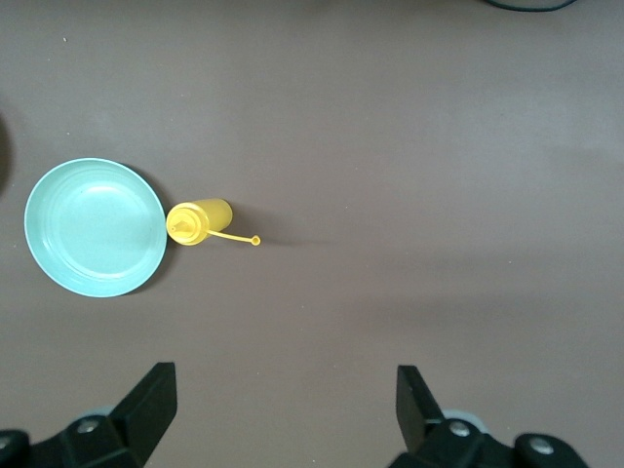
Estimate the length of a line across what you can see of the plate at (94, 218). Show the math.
True span ≈ 19.9 cm
Edges: (95, 158), (95, 296)
Span in pixels = 296 − 158 = 138 px
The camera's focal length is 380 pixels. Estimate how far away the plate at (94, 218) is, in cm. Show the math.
Distance = focal length × true span / span in pixels = 380 × 19.9 / 138 = 54.8 cm
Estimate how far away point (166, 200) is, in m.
0.551
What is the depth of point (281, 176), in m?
0.549
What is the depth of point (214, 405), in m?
0.600
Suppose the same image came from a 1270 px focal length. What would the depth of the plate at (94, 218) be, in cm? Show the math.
Distance = focal length × true span / span in pixels = 1270 × 19.9 / 138 = 183.1 cm
